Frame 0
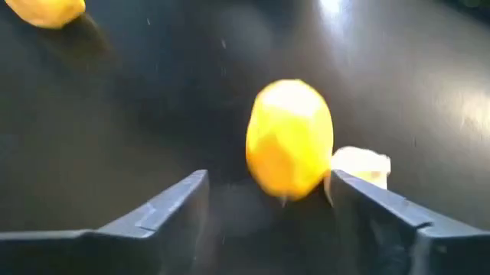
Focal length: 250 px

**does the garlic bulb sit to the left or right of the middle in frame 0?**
right

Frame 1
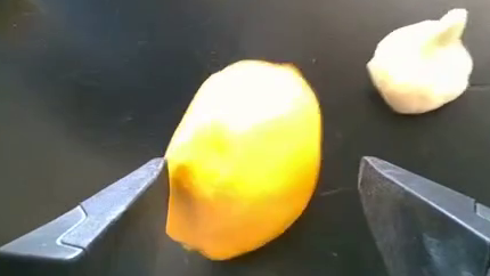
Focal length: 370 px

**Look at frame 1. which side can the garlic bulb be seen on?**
right

